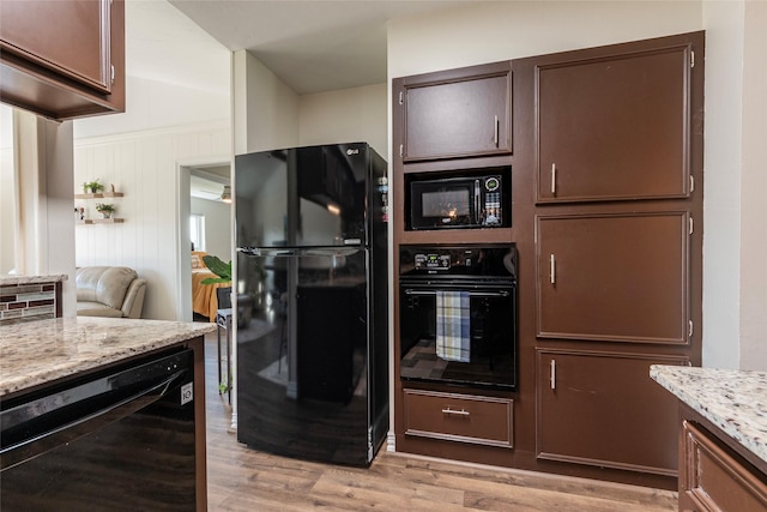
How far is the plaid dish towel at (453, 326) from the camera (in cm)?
194.0
